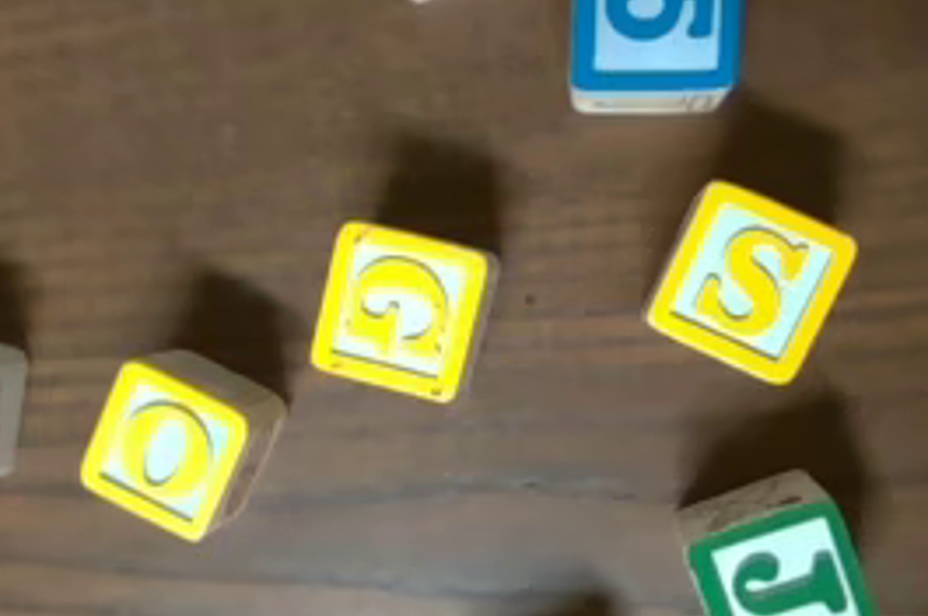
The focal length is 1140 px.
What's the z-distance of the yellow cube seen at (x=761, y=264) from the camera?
21.2 cm.
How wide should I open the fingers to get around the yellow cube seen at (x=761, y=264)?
3.0 cm.
